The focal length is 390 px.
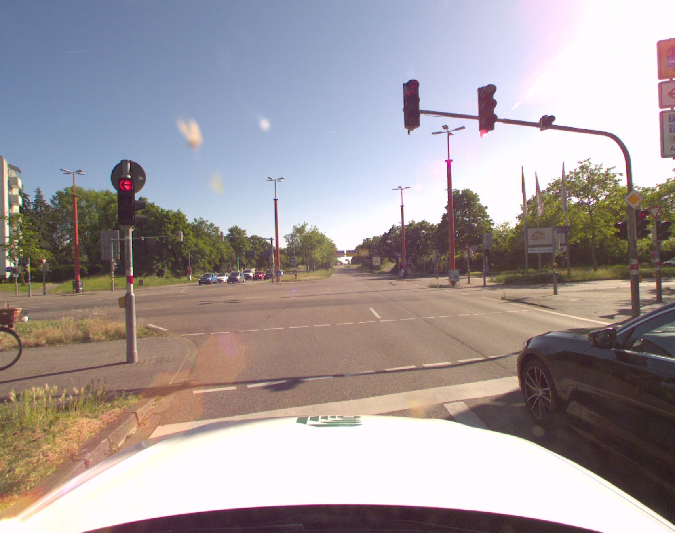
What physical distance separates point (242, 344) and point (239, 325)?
2.95m

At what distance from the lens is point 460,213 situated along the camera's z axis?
213 ft

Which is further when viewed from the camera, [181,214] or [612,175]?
[181,214]

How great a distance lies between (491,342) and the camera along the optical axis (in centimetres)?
817

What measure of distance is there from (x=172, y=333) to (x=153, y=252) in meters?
58.1

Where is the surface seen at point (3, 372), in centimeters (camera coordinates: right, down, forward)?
(-551, 173, 626)

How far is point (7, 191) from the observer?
58.6m

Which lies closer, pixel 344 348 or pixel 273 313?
pixel 344 348

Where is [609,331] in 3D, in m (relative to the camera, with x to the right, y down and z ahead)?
(2.03, 0.48, 3.01)

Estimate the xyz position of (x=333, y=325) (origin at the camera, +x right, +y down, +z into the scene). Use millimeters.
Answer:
(-141, 1623, 10948)

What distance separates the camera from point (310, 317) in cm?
1265

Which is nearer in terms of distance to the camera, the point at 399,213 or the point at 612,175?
the point at 612,175

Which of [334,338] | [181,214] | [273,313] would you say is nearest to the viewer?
[334,338]

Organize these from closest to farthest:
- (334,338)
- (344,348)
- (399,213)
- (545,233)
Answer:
(344,348) → (334,338) → (545,233) → (399,213)

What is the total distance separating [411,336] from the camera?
900 centimetres

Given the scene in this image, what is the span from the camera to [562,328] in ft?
13.5

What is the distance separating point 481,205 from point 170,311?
196 feet

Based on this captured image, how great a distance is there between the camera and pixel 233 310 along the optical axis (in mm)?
15020

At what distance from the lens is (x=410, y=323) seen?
1129 cm

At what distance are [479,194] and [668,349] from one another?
67.8 meters

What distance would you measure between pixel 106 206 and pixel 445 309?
81.4 metres

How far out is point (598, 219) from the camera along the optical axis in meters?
38.1

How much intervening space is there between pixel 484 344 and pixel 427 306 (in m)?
7.81
